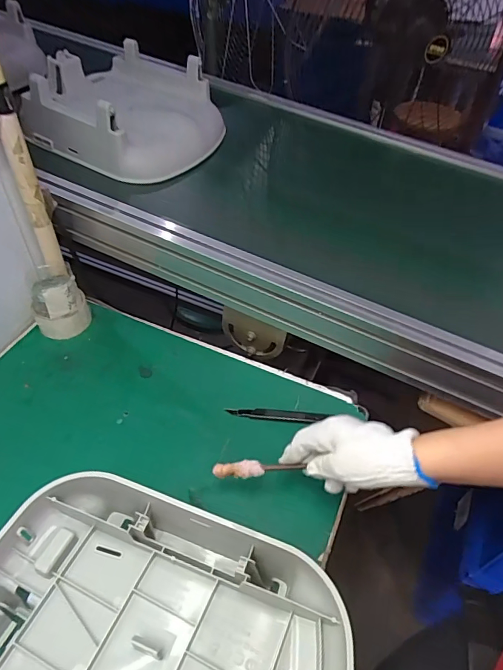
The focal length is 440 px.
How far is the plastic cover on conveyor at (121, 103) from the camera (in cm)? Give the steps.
Edges: (19, 116), (222, 118)
Physical span ≈ 36.2 cm
Span in the image = √((222 - 19)² + (118 - 116)²) = 203 px
Distance = focal length × physical span / span in the image = 440 × 36.2 / 203 = 78.5 cm
